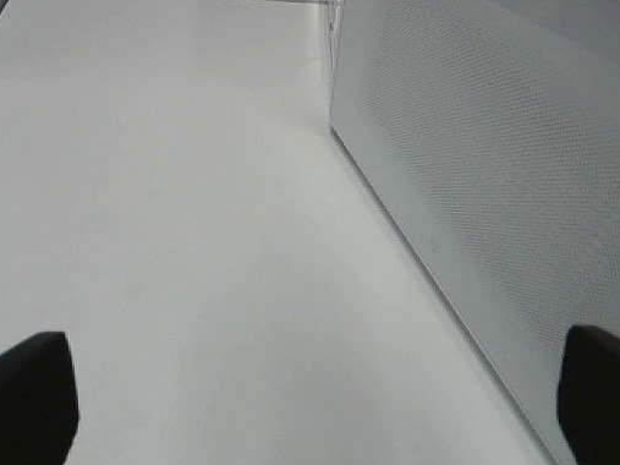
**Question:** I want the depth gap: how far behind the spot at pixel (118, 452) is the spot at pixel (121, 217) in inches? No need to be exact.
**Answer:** 4 inches.

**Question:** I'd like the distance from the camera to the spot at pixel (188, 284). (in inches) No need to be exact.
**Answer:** 16 inches.

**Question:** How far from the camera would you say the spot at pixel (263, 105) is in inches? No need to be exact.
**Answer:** 21 inches.

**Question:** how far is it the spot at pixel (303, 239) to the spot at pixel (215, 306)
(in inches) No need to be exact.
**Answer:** 3 inches.

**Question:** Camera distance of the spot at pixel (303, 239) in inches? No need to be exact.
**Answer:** 17 inches.

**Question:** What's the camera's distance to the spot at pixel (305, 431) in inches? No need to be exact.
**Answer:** 13 inches.

